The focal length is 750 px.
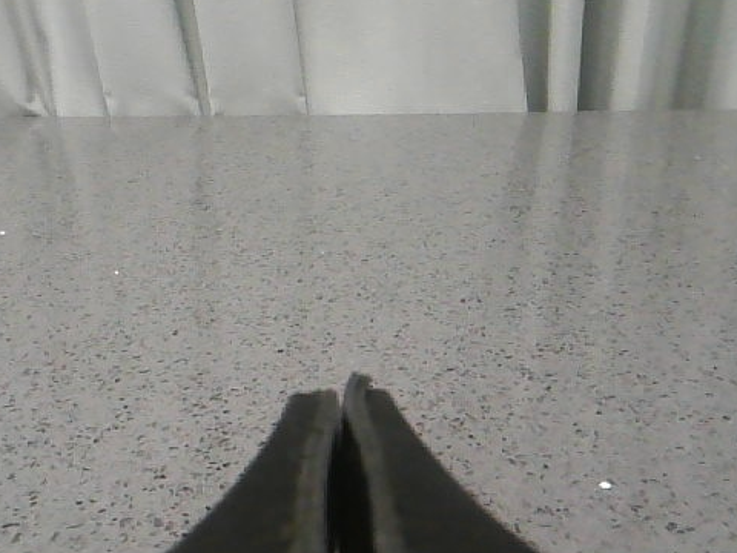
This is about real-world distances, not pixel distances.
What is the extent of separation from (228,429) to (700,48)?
1.982 ft

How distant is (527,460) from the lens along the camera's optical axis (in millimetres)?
242

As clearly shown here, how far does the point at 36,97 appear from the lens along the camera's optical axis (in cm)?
68.6

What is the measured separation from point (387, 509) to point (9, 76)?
705 millimetres

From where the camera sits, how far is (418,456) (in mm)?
96

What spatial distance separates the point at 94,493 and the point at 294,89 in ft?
1.634

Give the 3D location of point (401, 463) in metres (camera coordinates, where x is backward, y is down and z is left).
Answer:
(-0.093, 0.023, -0.004)

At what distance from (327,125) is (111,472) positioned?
0.450 meters

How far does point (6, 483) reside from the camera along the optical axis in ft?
0.766

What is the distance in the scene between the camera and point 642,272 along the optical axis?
1.203 ft

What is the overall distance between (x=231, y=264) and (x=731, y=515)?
9.73 inches

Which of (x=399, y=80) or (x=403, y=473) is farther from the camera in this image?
(x=399, y=80)

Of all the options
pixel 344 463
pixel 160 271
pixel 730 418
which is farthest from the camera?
pixel 160 271

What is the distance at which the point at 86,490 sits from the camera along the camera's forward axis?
0.753 feet

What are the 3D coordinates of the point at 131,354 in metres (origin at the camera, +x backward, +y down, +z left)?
(-0.303, 0.031, 0.096)

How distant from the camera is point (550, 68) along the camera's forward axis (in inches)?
26.38

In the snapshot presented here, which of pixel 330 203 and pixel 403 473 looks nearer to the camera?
pixel 403 473

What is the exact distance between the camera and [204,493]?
0.228 meters

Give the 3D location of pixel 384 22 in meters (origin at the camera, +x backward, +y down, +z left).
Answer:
(-0.647, -0.218, -0.014)

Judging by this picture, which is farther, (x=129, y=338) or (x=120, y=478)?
(x=129, y=338)

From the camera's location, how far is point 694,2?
2.192 feet

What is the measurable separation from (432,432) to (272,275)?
14.3 centimetres

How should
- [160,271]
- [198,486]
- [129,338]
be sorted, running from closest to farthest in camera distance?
[198,486] → [129,338] → [160,271]
